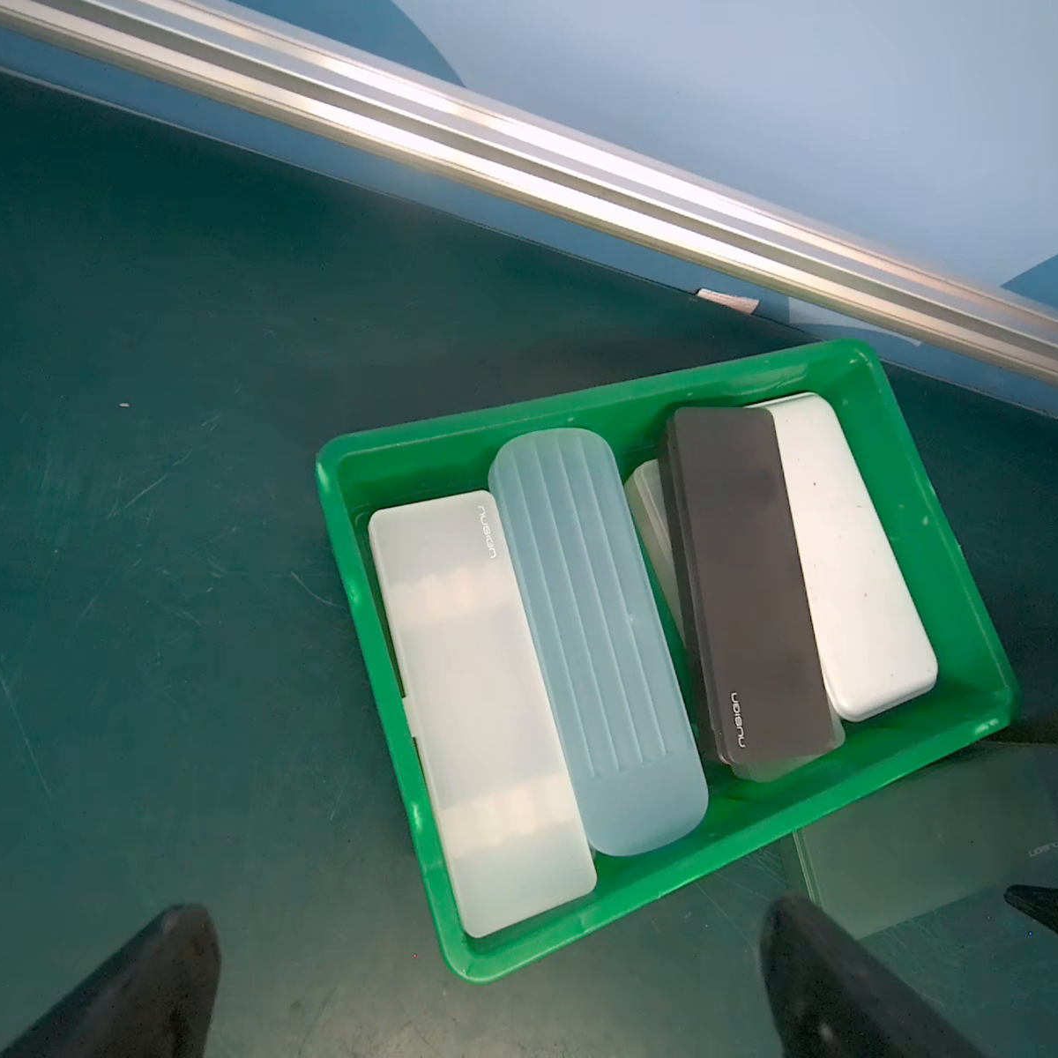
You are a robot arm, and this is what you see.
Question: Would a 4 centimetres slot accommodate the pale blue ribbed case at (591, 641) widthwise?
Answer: nope

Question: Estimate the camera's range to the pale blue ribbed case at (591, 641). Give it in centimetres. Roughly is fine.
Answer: 31 centimetres

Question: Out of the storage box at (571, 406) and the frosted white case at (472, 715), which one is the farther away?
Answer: the storage box

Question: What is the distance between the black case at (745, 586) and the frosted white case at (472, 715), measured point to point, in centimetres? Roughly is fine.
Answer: 17 centimetres

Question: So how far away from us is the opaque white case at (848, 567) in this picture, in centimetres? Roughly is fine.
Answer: 38 centimetres

